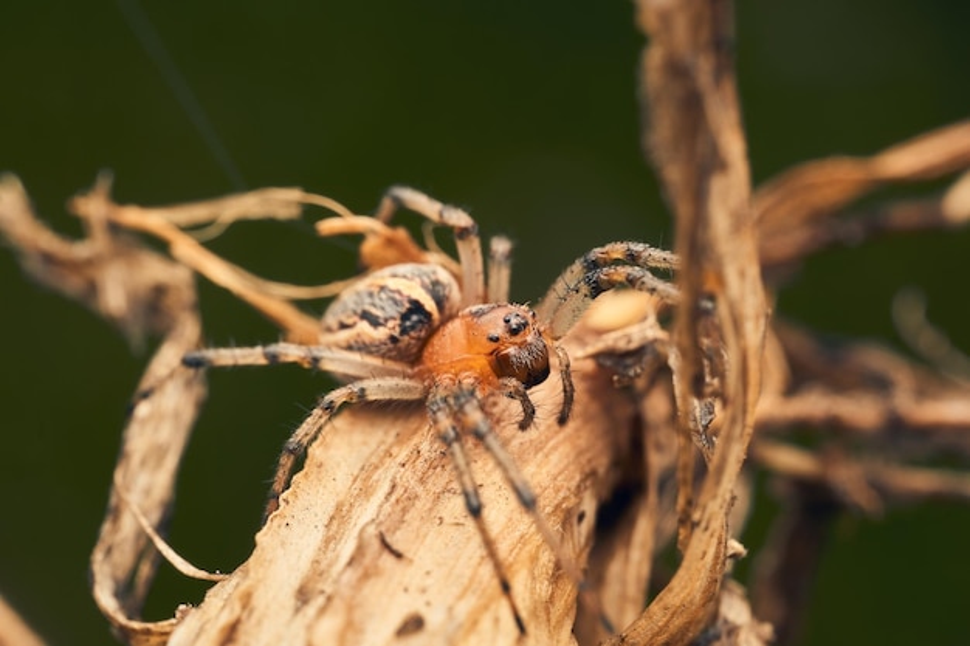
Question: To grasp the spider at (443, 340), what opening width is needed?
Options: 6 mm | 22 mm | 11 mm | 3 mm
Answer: 22 mm

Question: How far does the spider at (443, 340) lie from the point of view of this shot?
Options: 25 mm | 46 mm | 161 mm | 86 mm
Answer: 86 mm

